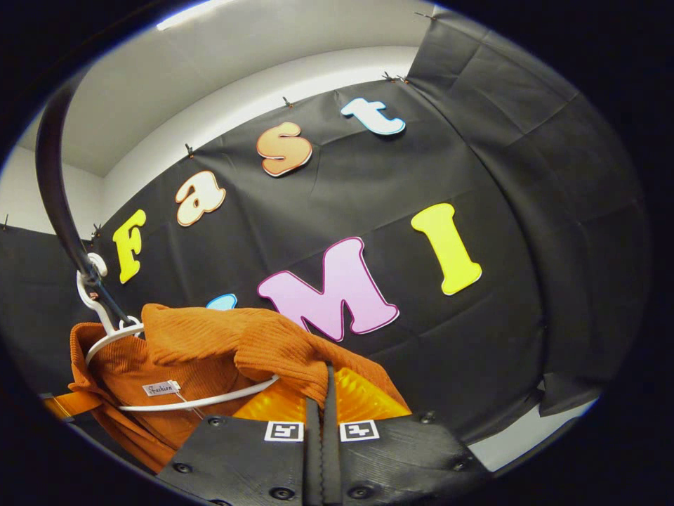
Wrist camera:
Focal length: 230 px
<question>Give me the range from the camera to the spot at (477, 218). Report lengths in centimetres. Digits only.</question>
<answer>66.3</answer>
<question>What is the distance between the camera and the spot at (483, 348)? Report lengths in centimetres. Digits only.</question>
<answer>57.2</answer>
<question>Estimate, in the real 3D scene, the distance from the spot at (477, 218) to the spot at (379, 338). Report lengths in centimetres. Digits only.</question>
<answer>55.9</answer>
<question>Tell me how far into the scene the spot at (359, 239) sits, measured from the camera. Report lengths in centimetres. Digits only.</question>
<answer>67.8</answer>
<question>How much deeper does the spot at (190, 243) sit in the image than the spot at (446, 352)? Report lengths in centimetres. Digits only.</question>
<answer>15.1</answer>
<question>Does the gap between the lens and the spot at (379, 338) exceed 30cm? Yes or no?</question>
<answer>Yes</answer>
